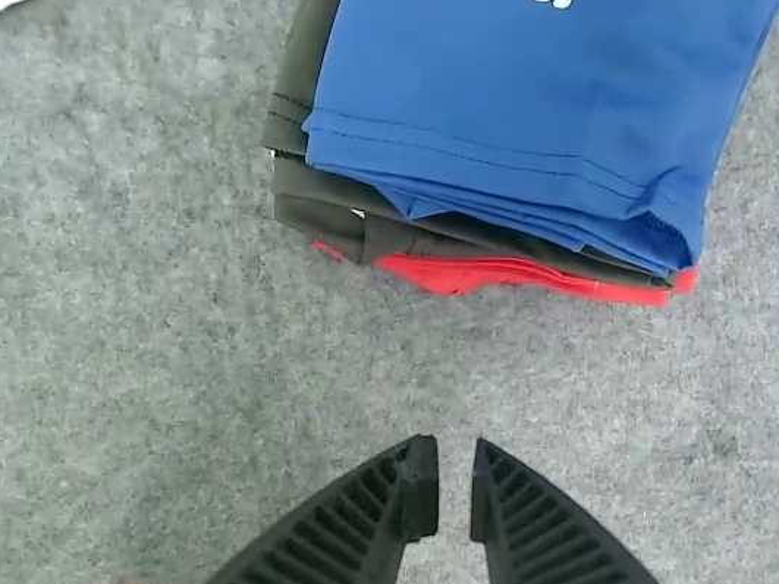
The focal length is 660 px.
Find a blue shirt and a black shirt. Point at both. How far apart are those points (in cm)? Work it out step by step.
Blue shirt: pixel (539, 84), depth: about 22.2 cm
Black shirt: pixel (311, 179), depth: about 22.6 cm
Offset in the image plane: about 8.3 cm
Depth offset = 22.6 - 22.2 = 0.4 cm
Distance = sqrt(offset in the image plane^2 + depth offset^2) = sqrt(8.3^2 + 0.4^2) = 8.3 cm
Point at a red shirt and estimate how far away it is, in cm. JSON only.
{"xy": [509, 273], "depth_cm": 25.7}
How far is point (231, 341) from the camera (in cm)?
25.8
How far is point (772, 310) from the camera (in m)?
0.314
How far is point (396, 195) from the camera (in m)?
0.219
